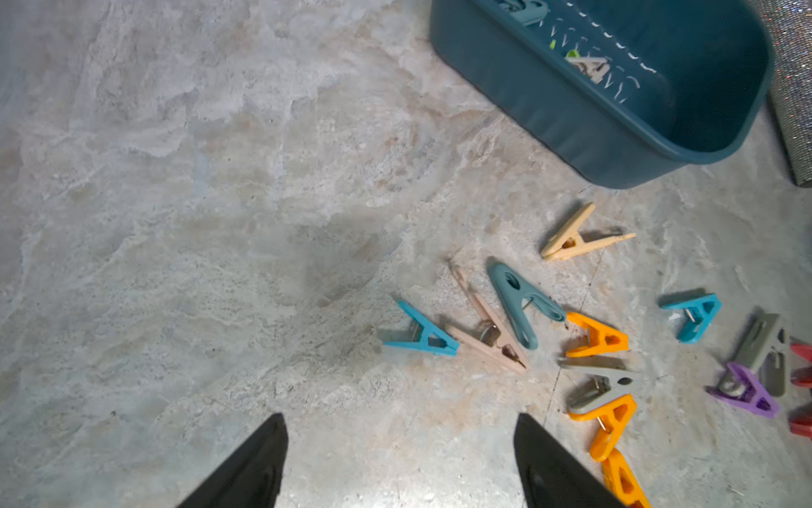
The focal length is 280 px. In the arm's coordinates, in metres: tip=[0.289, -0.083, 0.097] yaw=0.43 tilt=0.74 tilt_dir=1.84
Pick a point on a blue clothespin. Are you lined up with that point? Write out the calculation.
Blue clothespin: pixel (422, 337)
Going straight down, the gripper lands at: (381, 381)
Offset right in the image ≈ 0.025 m
Offset up in the image ≈ 0.025 m
Image right, in the arm's axes = (cos(yaw), sin(yaw)) = (cos(0.43), sin(0.43)) = (0.909, 0.417)
Image up, in the arm's axes = (-sin(yaw), cos(yaw)) = (-0.417, 0.909)
Move = offset right × image right + offset up × image up = 0.025 × (0.909, 0.417) + 0.025 × (-0.417, 0.909) = (0.012, 0.033) m
New position = tip + move = (0.289, -0.083) + (0.012, 0.033) = (0.301, -0.050) m
Distance to move = √(0.012² + 0.033²) = 0.035 m
Lined up (within 0.02 m)? 0.035 ≥ 0.02, so no
